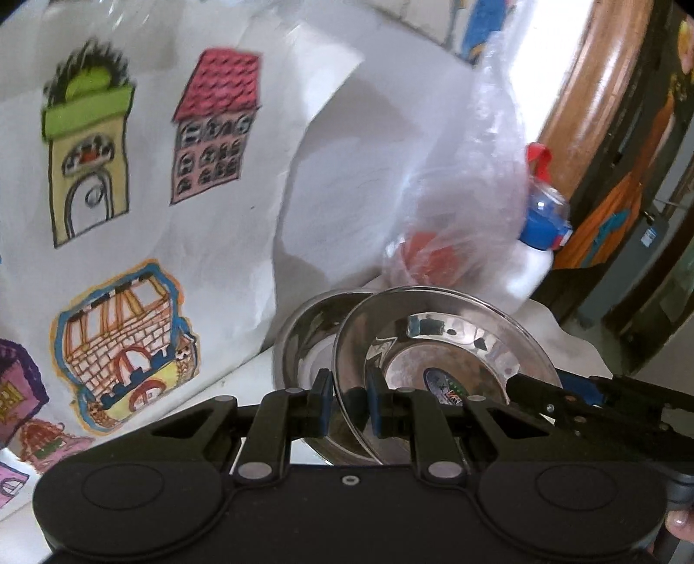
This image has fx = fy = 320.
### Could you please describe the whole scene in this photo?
A black gripper reaches towards shiny metal dishes on a white surface, with a hand partly visible at the lower right edge. Behind them, a white sheet is decorated with colourful drawings of buildings. A clear plastic bag and a container with a blue and red top sit further back, near some brown wood.

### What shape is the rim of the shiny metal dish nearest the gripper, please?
Its rim is round.

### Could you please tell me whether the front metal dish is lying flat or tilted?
It is tilted up on its side.

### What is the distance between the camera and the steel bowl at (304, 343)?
~0.236 m.

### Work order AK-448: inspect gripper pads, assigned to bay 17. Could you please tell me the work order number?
AK-448

